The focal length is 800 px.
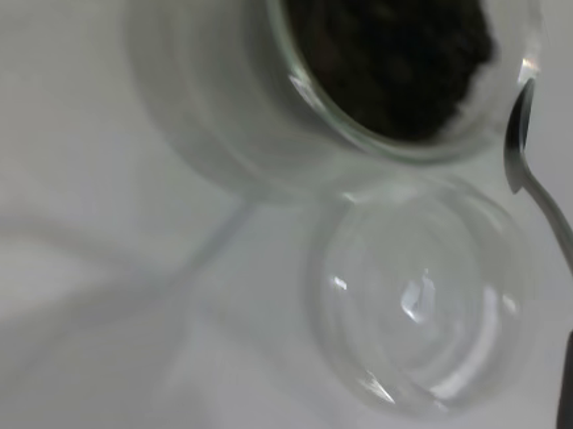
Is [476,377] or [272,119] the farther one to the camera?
[476,377]

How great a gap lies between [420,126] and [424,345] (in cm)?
11.3

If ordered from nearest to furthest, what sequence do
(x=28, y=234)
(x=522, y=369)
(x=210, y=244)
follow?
(x=28, y=234), (x=210, y=244), (x=522, y=369)

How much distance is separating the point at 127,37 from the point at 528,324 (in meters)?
0.20

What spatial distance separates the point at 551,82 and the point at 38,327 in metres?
0.23

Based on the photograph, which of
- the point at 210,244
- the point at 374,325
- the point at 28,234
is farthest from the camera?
the point at 374,325

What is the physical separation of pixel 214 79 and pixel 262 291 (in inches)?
2.89

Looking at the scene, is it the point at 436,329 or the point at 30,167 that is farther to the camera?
the point at 436,329

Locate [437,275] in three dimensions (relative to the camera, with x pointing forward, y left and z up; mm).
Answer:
(309, -59, -24)

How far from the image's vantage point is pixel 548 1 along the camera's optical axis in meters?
0.34

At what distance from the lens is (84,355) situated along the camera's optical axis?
0.822 feet

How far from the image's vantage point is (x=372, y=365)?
29.5cm

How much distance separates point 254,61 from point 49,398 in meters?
0.12

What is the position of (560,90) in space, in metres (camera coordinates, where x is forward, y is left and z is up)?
(0.343, -0.118, 0.054)

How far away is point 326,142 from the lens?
0.935 feet

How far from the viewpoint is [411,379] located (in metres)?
0.30

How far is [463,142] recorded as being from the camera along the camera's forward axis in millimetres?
228

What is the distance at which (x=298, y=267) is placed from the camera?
11.14 inches

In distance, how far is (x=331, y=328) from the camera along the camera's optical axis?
0.29 metres

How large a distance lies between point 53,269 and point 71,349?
0.082 feet

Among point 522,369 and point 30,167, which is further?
point 522,369

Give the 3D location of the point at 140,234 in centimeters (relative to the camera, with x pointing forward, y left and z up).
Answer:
(25.9, 4.6, -0.6)

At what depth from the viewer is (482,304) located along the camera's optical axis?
31.9 centimetres
